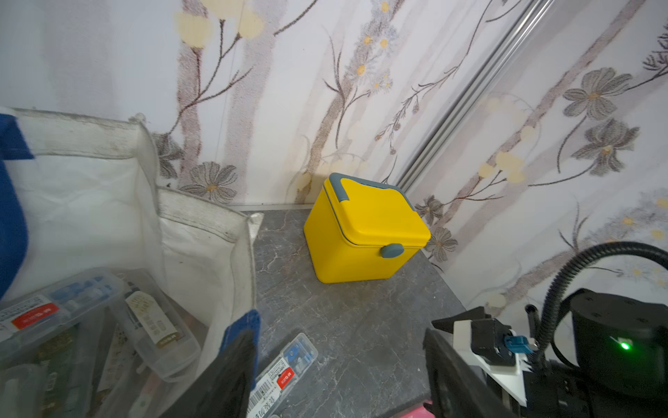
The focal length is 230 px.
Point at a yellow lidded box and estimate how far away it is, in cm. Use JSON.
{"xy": [362, 231], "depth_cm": 36.9}
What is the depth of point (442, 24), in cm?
47.9
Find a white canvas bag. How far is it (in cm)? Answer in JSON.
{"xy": [108, 202], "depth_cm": 20.2}
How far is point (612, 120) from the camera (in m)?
0.474
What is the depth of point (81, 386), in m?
0.201
